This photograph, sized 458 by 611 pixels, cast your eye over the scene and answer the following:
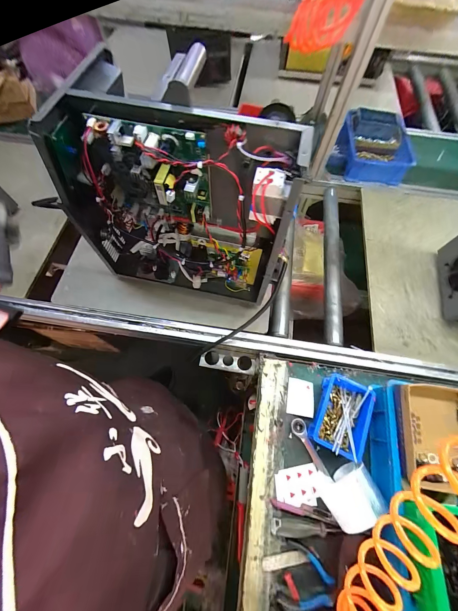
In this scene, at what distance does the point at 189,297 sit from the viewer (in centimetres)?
68.3

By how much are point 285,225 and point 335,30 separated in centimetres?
43.8

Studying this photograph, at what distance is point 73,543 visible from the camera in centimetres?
15.4

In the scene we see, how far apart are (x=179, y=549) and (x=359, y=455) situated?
0.364 metres

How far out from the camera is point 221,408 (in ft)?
4.012

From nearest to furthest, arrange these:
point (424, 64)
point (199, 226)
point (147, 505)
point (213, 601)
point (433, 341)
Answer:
point (147, 505) < point (199, 226) < point (433, 341) < point (213, 601) < point (424, 64)

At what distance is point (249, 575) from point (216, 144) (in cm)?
73.8

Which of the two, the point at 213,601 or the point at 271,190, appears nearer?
the point at 271,190

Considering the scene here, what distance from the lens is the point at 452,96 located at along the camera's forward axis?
51.57 inches

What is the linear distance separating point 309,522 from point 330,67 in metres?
1.248

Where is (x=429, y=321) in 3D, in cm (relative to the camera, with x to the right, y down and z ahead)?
(54.4, 4.4, 67.0)

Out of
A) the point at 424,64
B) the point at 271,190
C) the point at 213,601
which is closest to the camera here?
the point at 271,190

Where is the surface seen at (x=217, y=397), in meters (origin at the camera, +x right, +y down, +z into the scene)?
(-0.059, 0.460, 1.230)

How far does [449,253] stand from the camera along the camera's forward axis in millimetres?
682

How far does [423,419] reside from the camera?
490 mm

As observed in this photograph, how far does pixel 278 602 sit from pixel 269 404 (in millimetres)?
324

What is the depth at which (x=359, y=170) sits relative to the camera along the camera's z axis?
843mm

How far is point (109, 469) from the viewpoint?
0.659 ft

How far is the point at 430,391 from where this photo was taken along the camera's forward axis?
499 millimetres

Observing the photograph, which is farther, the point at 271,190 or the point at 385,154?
the point at 385,154

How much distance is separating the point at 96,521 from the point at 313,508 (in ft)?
1.576

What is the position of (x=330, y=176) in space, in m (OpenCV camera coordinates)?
(0.361, -0.457, 0.877)

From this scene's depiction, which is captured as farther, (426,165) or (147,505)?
(426,165)
